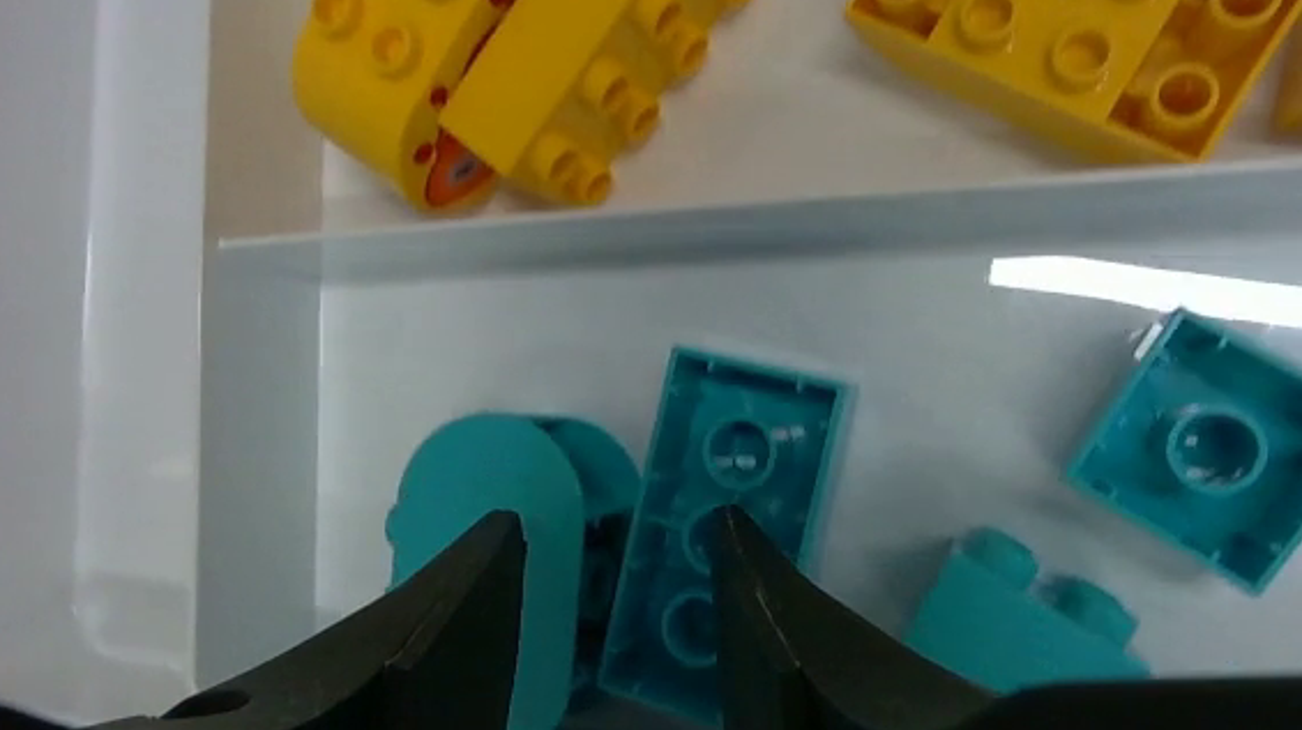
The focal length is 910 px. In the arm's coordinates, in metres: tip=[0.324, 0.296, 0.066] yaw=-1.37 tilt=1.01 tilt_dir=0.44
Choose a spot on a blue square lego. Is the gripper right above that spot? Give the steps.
Blue square lego: pixel (743, 431)
Spot straight below the gripper: (648, 524)
Gap right in the image ≈ 0.018 m
Gap up in the image ≈ 0.016 m
Image right, in the arm's axes = (cos(yaw), sin(yaw)) = (cos(-1.37), sin(-1.37)) = (0.199, -0.980)
Image up, in the arm's axes = (-sin(yaw), cos(yaw)) = (0.980, 0.199)
Move = gap right × image right + gap up × image up = 0.018 × (0.199, -0.980) + 0.016 × (0.980, 0.199) = (0.019, -0.014) m
New position = tip + move = (0.324, 0.296) + (0.019, -0.014) = (0.343, 0.282) m
Distance to move = √(0.019² + (-0.014)²) = 0.024 m
Lined up (within 0.02 m)? 0.024 ≥ 0.02, so no
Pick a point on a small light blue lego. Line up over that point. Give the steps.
Small light blue lego: pixel (1224, 447)
Spot straight below the gripper: (648, 524)
Gap right in the image ≈ 0.091 m
Gap up in the image ≈ 0.010 m
Image right, in the arm's axes = (cos(yaw), sin(yaw)) = (cos(-1.37), sin(-1.37)) = (0.199, -0.980)
Image up, in the arm's axes = (-sin(yaw), cos(yaw)) = (0.980, 0.199)
Move = gap right × image right + gap up × image up = 0.091 × (0.199, -0.980) + 0.010 × (0.980, 0.199) = (0.028, -0.087) m
New position = tip + move = (0.324, 0.296) + (0.028, -0.087) = (0.352, 0.209) m
Distance to move = √(0.028² + (-0.087)²) = 0.091 m
Already lined up (within 0.02 m)? 0.091 ≥ 0.02, so no
